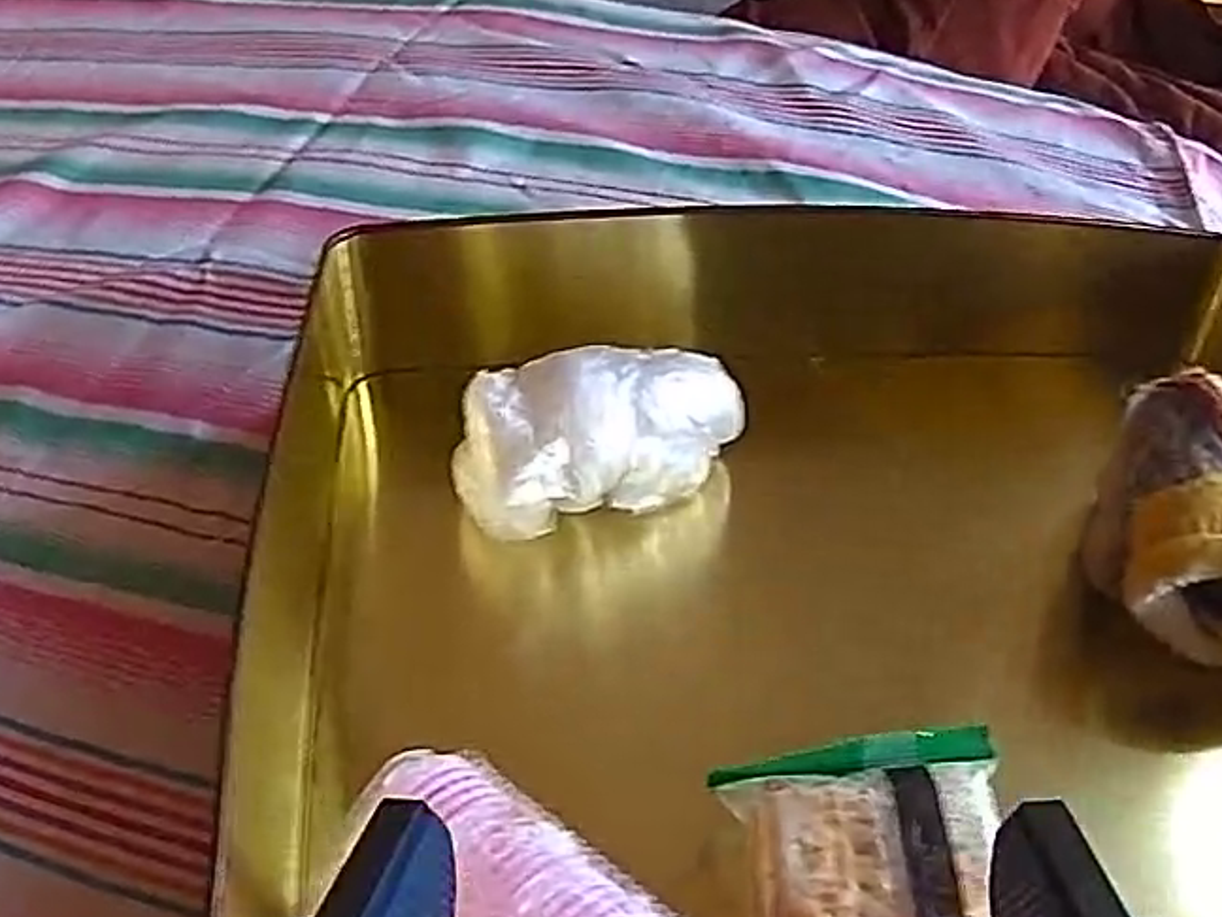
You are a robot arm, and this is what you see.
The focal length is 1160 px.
Operator: width of the plastic bag at pixel x=604, y=425?
Robot: 4.0cm.
Operator: What would a ruler say the plastic bag at pixel x=604, y=425 is, lengthwise?
Robot: 7.4cm.
